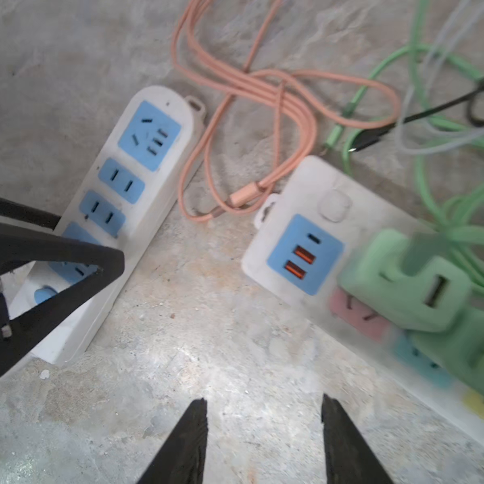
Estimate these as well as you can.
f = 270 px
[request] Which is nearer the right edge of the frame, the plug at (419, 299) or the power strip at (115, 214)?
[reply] the plug
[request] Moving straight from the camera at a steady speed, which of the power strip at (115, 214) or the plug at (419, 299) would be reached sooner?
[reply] the plug
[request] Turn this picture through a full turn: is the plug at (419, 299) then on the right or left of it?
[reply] right
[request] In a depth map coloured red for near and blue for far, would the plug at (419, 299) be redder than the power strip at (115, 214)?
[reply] yes
